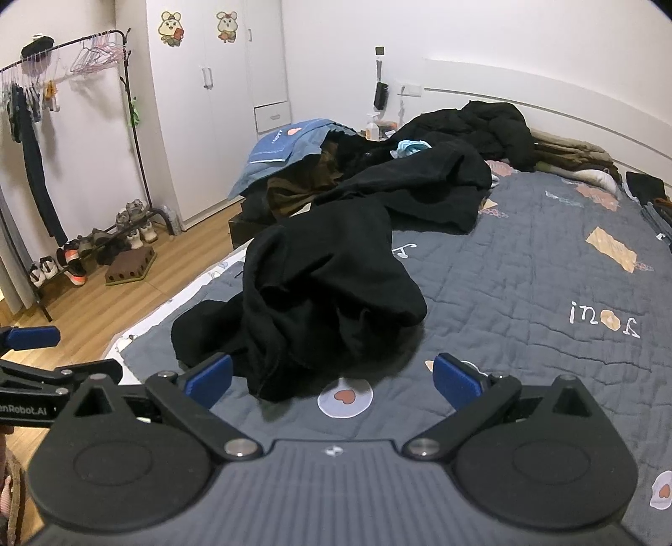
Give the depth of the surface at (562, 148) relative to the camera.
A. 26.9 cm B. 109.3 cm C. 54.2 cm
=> B
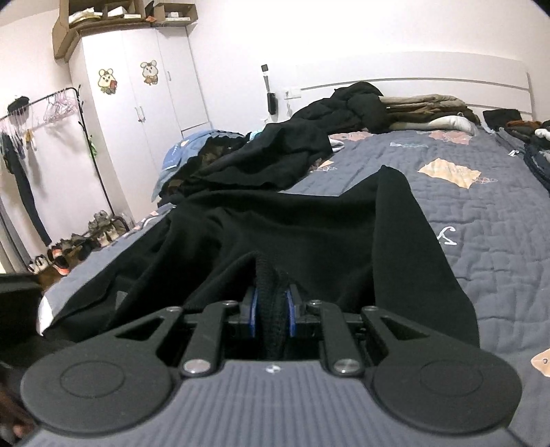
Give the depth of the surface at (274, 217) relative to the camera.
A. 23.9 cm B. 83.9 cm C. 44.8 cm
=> C
